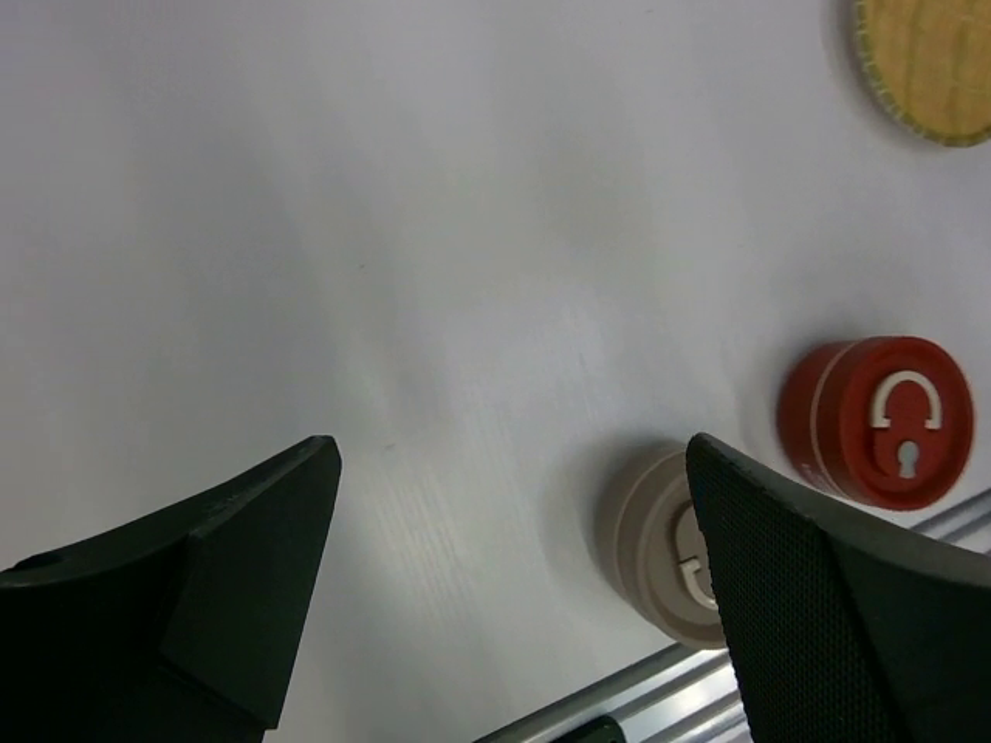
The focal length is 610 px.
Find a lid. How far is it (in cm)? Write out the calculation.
Pixel: (906, 406)
Edge pixels: (906, 338), (906, 508)
Span in the image = 508 - 338 = 170 px
True span: about 11.1 cm
Distance from the camera = focal length * true span / span in the image = 610 * 11.1 / 170 = 39.8 cm
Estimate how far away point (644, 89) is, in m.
0.405
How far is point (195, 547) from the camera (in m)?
0.085
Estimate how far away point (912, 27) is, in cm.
45.9
